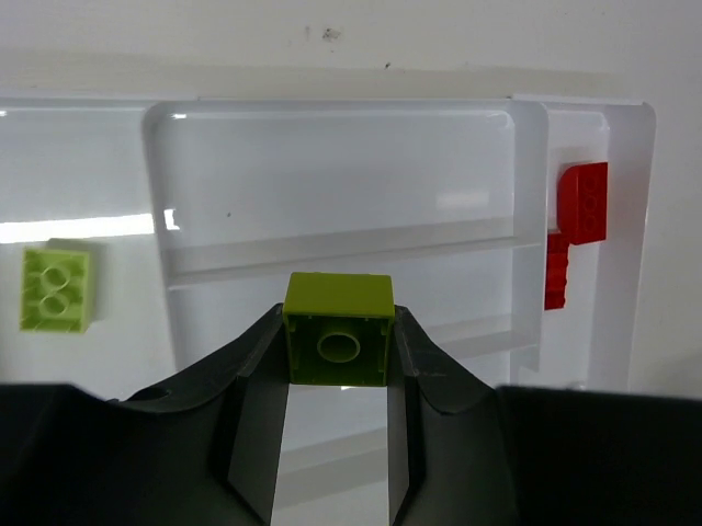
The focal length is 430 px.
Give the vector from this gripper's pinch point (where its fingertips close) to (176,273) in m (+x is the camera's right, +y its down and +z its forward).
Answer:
(-0.105, -0.013, 0.124)

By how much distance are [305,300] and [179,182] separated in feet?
0.581

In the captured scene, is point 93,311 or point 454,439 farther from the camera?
point 93,311

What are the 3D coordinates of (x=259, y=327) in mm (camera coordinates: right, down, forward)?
(-25, 16, 118)

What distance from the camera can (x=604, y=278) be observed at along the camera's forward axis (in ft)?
1.254

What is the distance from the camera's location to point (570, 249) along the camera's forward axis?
1.214 ft

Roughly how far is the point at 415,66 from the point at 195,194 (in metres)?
0.174

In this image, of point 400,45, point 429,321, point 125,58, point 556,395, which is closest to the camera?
point 556,395

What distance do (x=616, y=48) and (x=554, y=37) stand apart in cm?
6.5

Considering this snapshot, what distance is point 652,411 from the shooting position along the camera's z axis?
0.032 meters

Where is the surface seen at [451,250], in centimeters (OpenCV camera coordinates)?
(7.6, -1.3, 32.8)

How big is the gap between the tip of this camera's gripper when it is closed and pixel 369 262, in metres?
0.166

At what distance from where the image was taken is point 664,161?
38.9 cm

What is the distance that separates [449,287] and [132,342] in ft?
0.750

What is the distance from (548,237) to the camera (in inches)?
13.33

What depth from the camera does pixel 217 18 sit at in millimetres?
256

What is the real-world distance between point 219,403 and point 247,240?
0.222m

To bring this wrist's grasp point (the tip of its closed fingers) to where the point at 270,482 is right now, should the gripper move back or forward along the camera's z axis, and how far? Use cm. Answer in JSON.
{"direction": "back", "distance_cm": 4.0}

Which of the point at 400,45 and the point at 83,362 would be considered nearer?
the point at 83,362

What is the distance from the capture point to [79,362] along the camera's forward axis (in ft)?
0.875

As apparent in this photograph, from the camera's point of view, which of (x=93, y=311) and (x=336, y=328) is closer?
(x=336, y=328)

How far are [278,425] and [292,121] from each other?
0.700ft

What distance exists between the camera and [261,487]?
9.9 cm

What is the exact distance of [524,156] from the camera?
1.066 ft

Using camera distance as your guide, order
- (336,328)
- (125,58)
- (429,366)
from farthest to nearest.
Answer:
1. (125,58)
2. (336,328)
3. (429,366)

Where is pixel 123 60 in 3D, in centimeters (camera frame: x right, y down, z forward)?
(-13.1, -11.9, 24.5)

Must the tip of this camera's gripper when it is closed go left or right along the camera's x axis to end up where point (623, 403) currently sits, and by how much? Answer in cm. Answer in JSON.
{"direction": "right", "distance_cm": 2.7}
